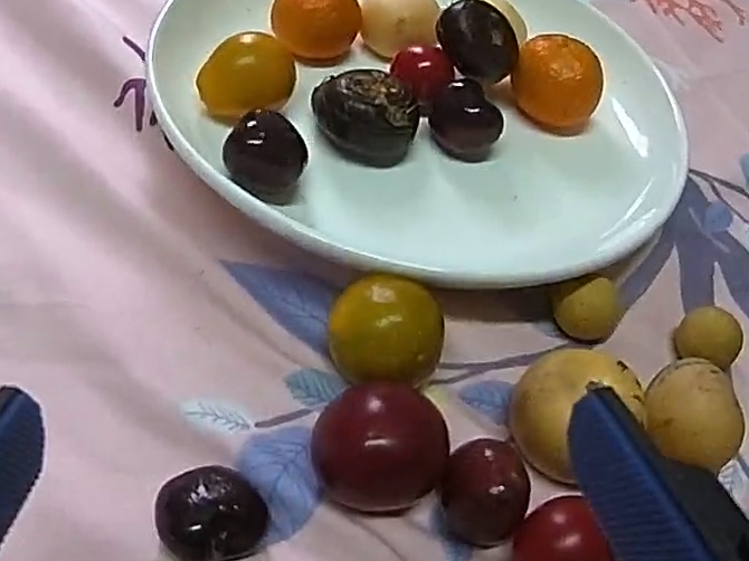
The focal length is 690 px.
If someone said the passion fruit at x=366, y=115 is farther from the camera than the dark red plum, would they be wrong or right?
right
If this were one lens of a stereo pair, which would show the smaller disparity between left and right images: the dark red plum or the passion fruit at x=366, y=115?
the passion fruit
